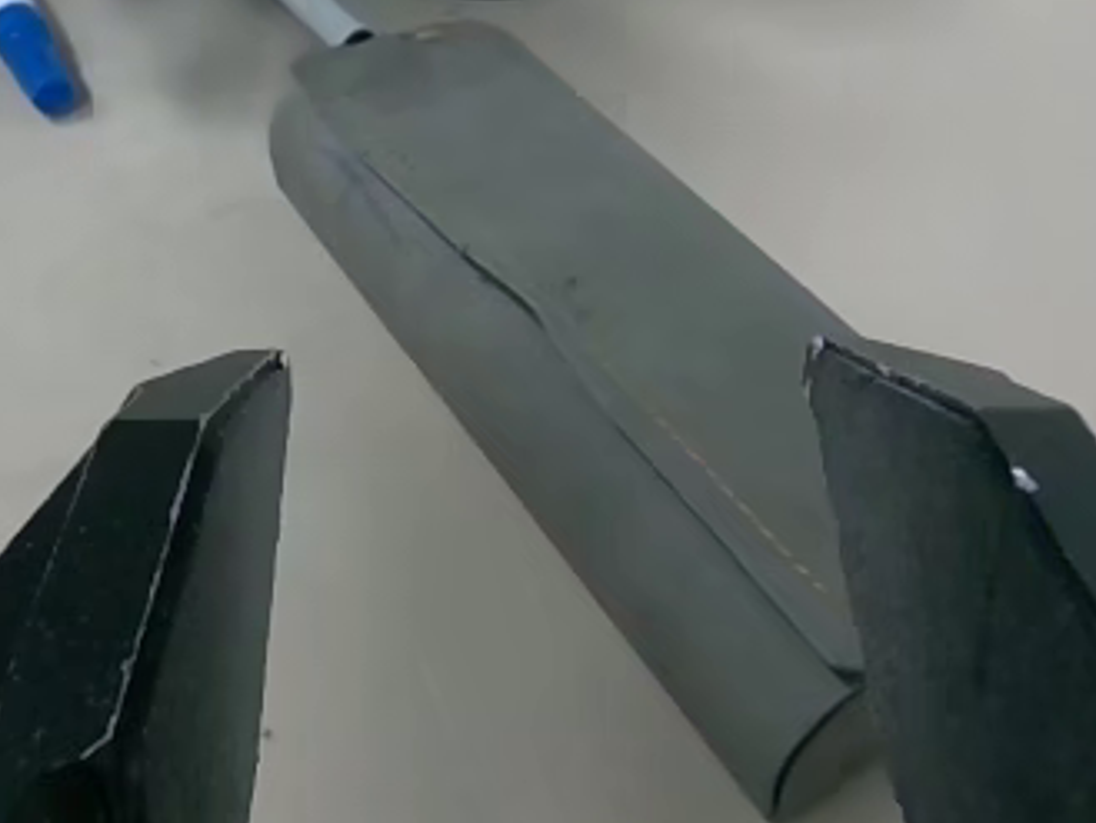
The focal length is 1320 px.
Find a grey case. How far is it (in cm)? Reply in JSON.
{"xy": [594, 321], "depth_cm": 18.6}
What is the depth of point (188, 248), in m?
0.244
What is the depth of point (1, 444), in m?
0.205
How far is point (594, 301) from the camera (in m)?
0.189
